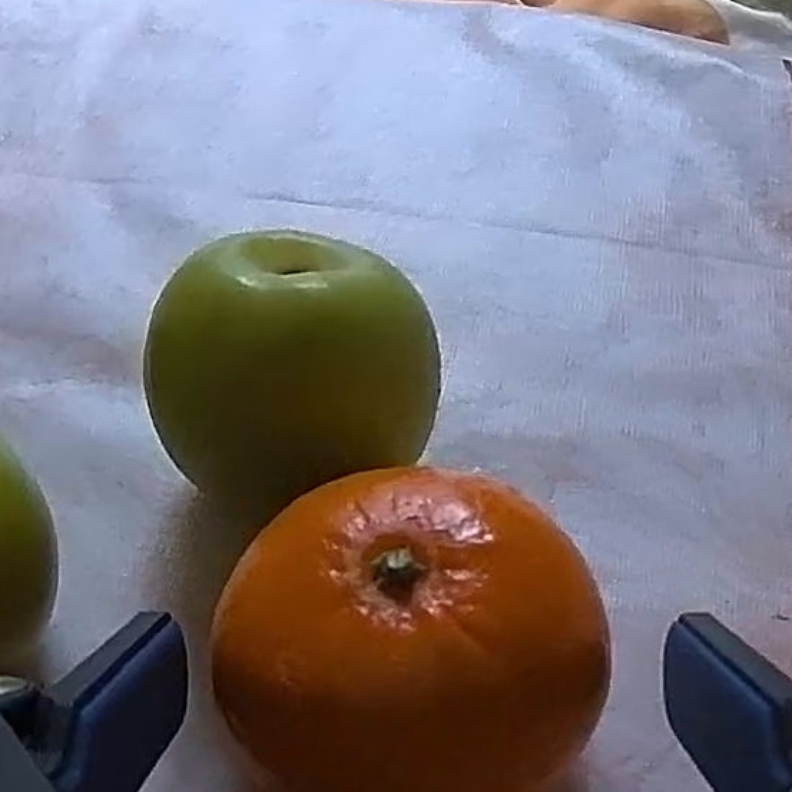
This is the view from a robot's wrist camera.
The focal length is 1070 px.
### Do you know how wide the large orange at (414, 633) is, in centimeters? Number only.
4.8

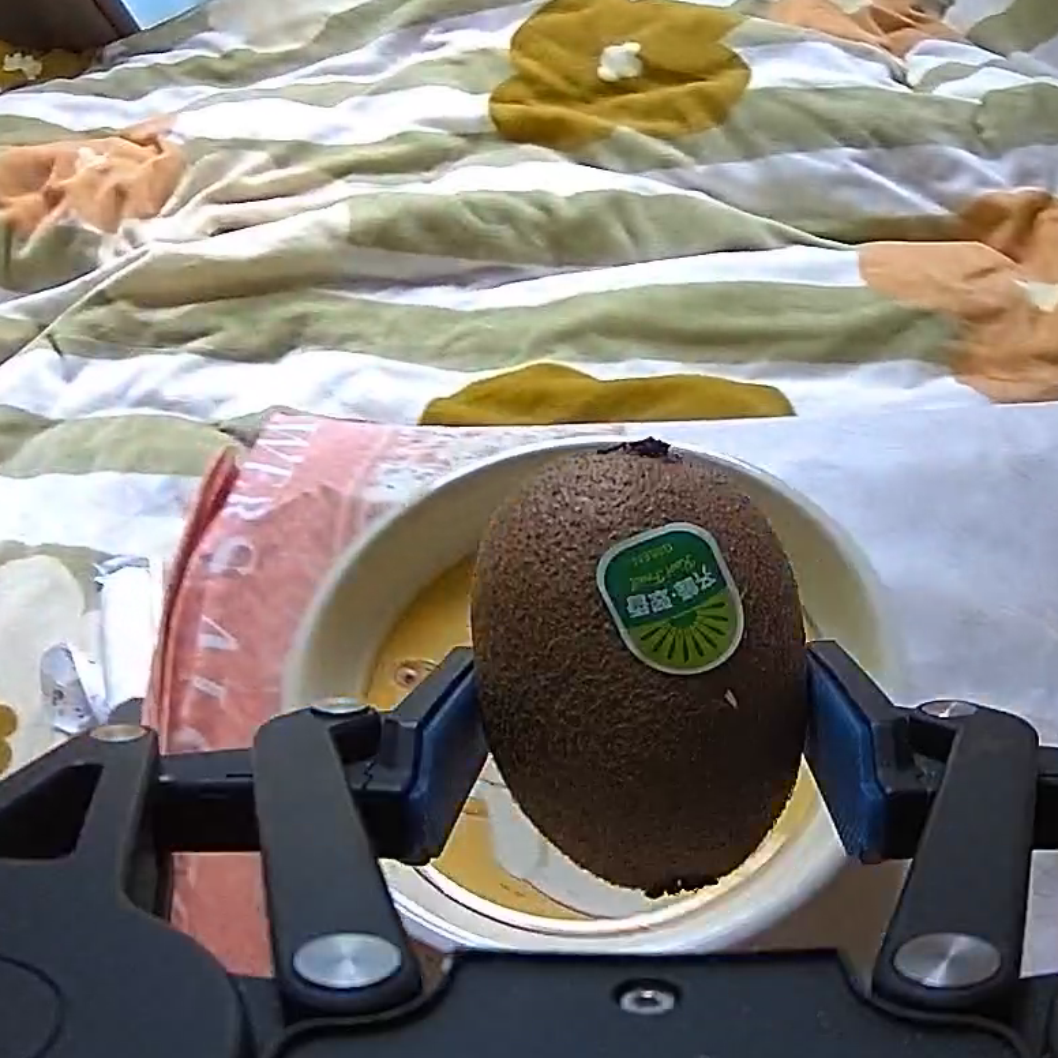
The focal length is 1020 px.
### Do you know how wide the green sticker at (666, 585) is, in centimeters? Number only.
1.7

